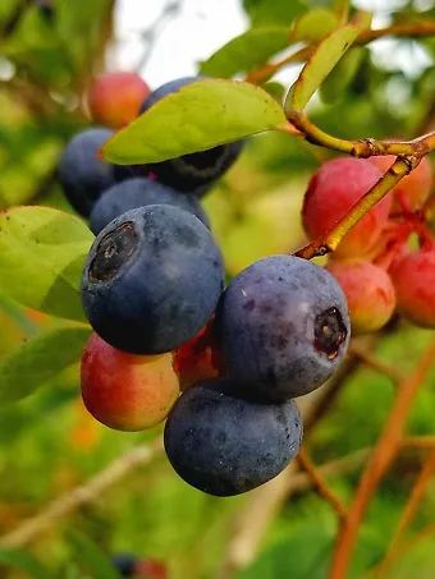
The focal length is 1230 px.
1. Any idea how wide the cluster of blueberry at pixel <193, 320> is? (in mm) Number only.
24
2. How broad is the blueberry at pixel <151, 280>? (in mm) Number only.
14
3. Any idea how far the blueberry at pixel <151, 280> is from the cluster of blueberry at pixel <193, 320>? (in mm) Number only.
6
